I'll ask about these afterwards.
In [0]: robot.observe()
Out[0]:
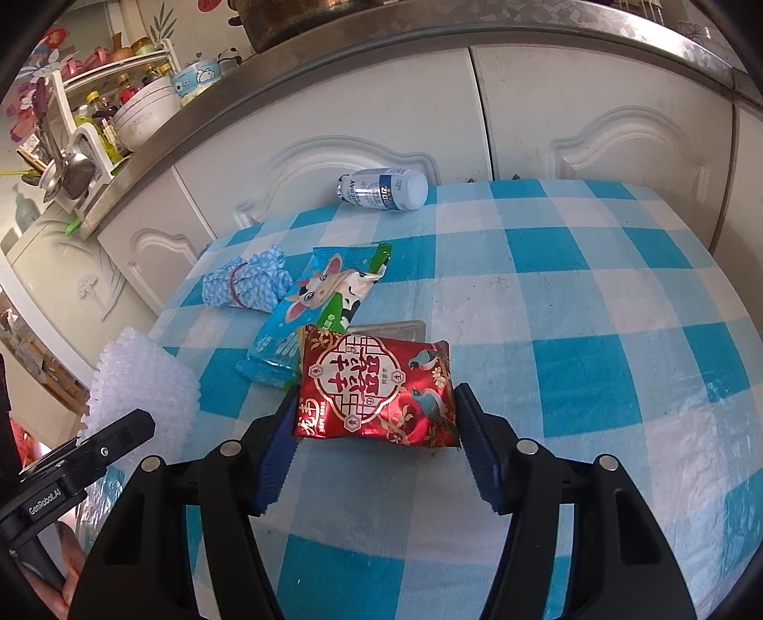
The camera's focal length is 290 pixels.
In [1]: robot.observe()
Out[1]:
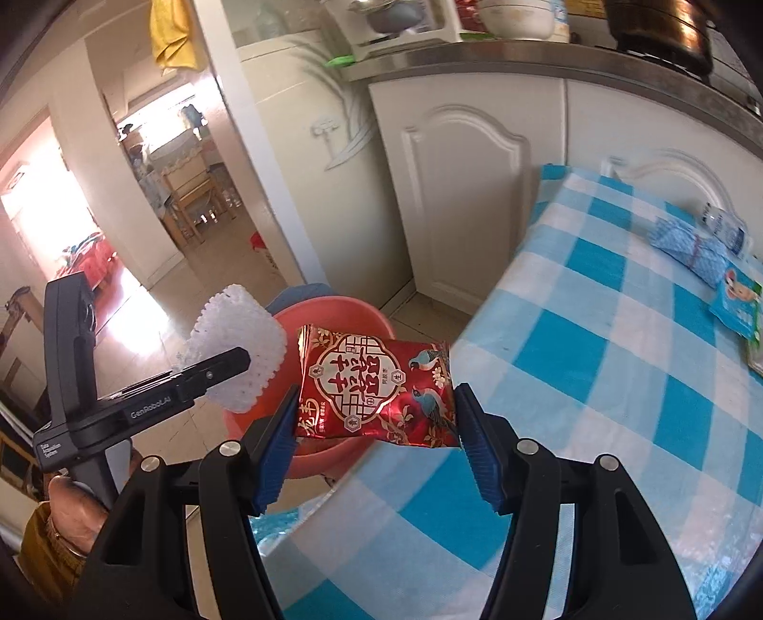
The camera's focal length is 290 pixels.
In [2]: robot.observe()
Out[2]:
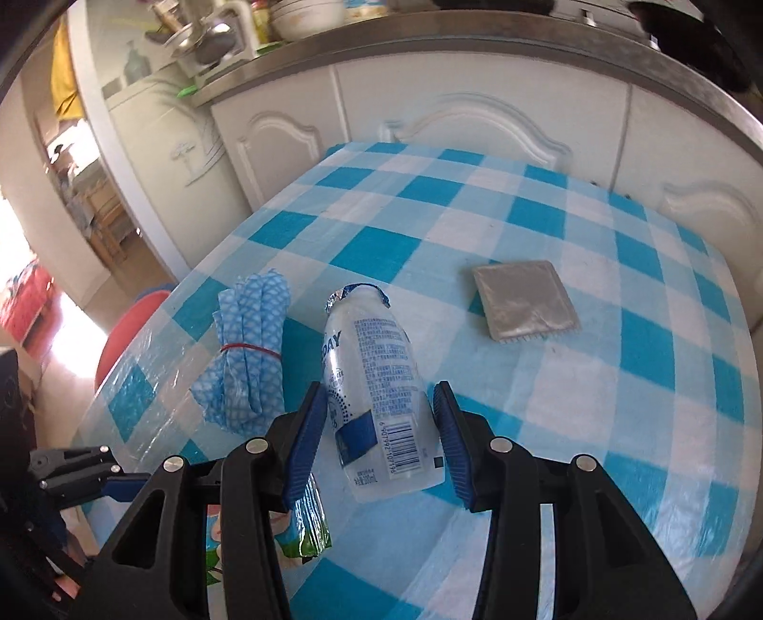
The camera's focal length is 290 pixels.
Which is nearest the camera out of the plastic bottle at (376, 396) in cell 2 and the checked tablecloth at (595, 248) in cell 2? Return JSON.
{"estimate": "plastic bottle"}
